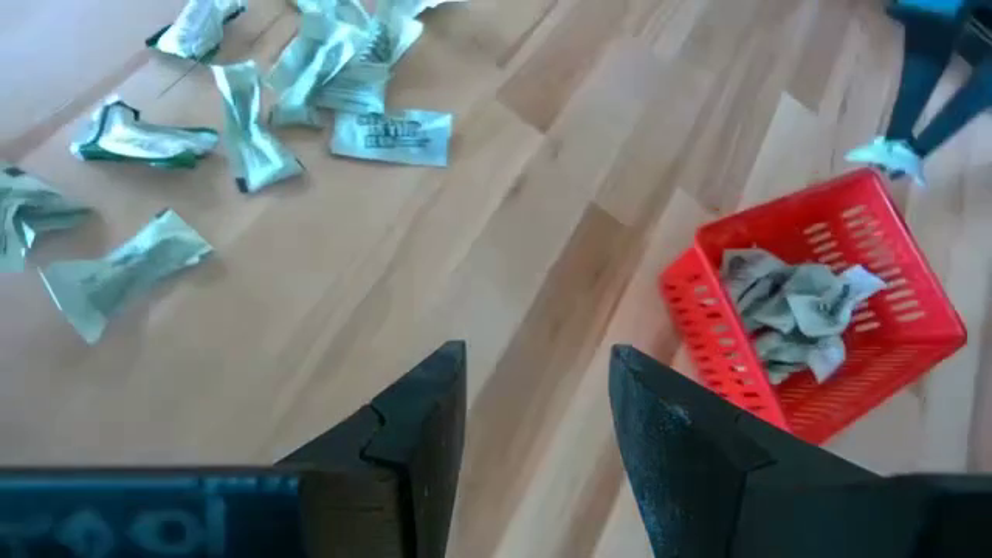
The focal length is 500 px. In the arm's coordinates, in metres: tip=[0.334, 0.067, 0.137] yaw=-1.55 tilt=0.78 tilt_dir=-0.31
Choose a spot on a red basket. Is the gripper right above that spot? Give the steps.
Red basket: pixel (834, 225)
Where the gripper would land: (430, 431)
Gap right in the image ≈ 0.253 m
Gap up in the image ≈ 0.132 m
Image right, in the arm's axes = (cos(yaw), sin(yaw)) = (cos(-1.55), sin(-1.55)) = (0.021, -1.000)
Image up, in the arm's axes = (-sin(yaw), cos(yaw)) = (1.000, 0.021)
Move = gap right * image right + gap up * image up = 0.253 * (0.021, -1.000) + 0.132 * (1.000, 0.021) = (0.137, -0.250) m
Goal = tip + move = (0.334, 0.067) + (0.137, -0.250) = (0.471, -0.183) m
Length of the move = sqrt(0.137^2 + (-0.250)^2) = 0.285 m
Lined up (within 0.02 m)? 0.285 >= 0.02, so no
